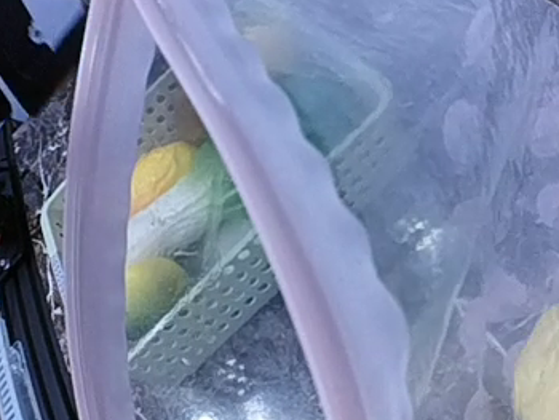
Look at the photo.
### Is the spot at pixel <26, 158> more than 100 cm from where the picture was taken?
no

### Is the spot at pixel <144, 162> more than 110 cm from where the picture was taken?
no

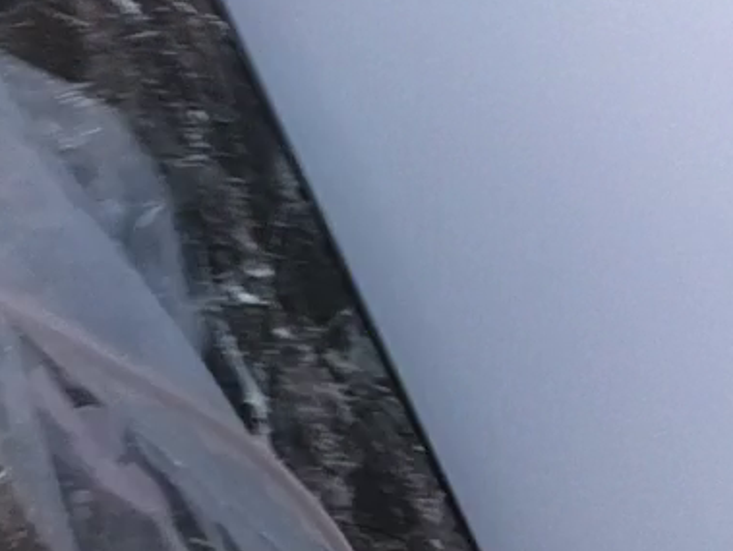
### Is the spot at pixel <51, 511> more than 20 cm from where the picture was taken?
yes

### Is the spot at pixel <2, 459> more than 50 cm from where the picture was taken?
no

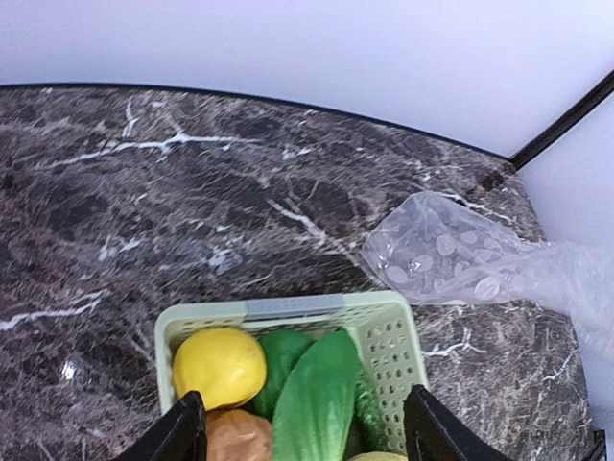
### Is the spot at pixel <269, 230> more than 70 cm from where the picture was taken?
no

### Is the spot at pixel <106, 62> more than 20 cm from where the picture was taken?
yes

